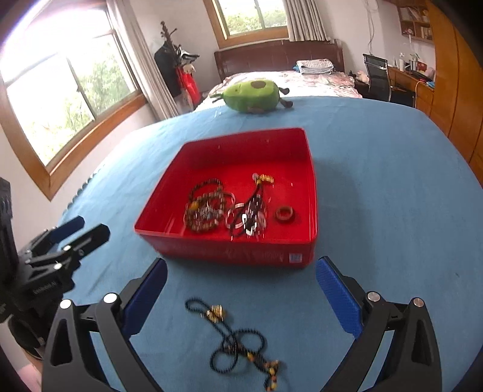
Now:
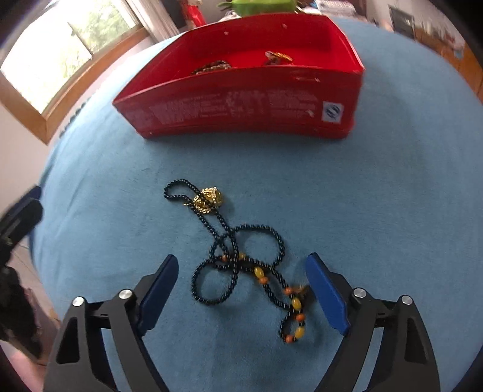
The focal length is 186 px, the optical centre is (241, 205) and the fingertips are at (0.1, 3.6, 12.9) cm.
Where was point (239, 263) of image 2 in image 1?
[238, 350]
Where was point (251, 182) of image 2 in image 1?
[244, 303]
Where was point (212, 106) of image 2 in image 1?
[215, 252]
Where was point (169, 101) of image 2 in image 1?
[183, 244]
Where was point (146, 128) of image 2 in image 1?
[163, 250]
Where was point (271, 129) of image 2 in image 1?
[256, 265]
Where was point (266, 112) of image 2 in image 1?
[251, 258]
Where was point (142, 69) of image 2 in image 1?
[152, 195]
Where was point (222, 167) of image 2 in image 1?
[224, 291]
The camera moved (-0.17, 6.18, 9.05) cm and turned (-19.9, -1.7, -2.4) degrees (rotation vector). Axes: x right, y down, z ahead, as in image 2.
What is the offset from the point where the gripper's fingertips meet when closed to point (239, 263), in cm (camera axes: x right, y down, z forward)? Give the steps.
Match in image 1: (238, 350)
Lens distortion: too large to triangulate
Depth ≈ 12.2 cm
Right of the camera = (x - centre x) × depth / focal length = (239 - 241) × 12.2 / 186 = -0.1 cm
Down from the camera = (y - centre y) × depth / focal length = (263 - 205) × 12.2 / 186 = 3.8 cm
Offset = (right, down, depth) - fingertips = (-0.1, 3.8, 12.2) - (0.1, 3.6, 12.9) = (-0.2, 0.2, -0.7) cm
Would the fingertips close on that exact spot? yes
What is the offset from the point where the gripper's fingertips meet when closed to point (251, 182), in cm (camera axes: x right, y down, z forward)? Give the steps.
Match in image 1: (244, 303)
Lens distortion: too large to triangulate
Depth ≈ 14.6 cm
Right of the camera = (x - centre x) × depth / focal length = (251 - 241) × 14.6 / 186 = 0.8 cm
Down from the camera = (y - centre y) × depth / focal length = (182 - 205) × 14.6 / 186 = -1.8 cm
Offset = (right, down, depth) - fingertips = (0.8, -1.8, 14.6) - (0.1, 3.6, 12.9) = (0.7, -5.4, 1.7) cm
Would the fingertips close on that exact spot? no
